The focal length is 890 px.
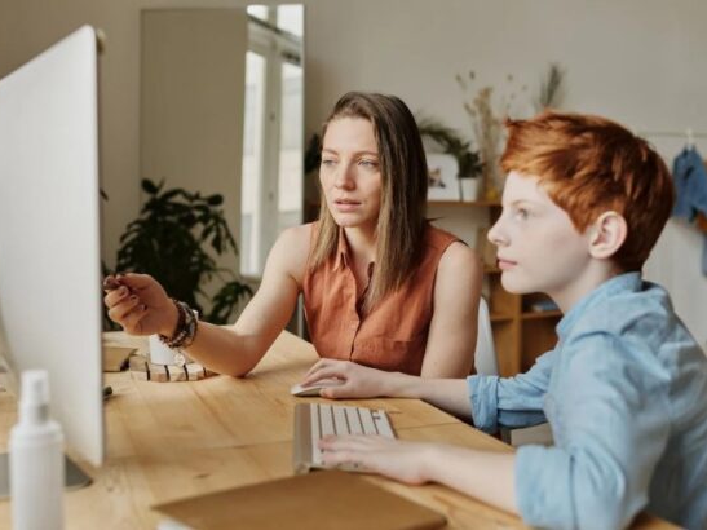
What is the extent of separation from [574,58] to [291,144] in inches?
78.5

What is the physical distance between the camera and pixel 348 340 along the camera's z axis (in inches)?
72.6

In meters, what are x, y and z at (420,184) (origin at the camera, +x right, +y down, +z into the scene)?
(0.14, -0.17, 1.88)

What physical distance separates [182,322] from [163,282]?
257 centimetres

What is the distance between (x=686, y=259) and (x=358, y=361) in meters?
4.77

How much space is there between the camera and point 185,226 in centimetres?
432

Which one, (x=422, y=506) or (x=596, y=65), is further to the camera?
(x=596, y=65)

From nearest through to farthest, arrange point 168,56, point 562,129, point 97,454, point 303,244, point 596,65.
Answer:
1. point 97,454
2. point 562,129
3. point 303,244
4. point 168,56
5. point 596,65

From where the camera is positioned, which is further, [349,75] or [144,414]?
[349,75]

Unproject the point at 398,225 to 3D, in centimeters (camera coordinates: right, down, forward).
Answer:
(9, -8, 182)

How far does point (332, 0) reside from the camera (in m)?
4.85

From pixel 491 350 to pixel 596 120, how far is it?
100cm

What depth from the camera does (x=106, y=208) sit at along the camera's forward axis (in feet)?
14.7

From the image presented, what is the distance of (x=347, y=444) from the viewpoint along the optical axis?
1078 mm

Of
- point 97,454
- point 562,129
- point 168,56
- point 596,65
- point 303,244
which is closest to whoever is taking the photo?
point 97,454

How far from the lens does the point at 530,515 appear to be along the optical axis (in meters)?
0.91

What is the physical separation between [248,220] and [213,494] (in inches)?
145

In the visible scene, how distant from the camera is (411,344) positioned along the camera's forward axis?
1831 millimetres

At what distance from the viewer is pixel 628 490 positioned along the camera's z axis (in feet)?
2.93

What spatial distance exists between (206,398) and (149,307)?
199 millimetres

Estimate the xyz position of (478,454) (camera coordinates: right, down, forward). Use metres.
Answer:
(0.14, 0.21, 1.00)

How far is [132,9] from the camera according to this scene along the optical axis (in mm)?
4512

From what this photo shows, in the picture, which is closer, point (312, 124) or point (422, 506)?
point (422, 506)
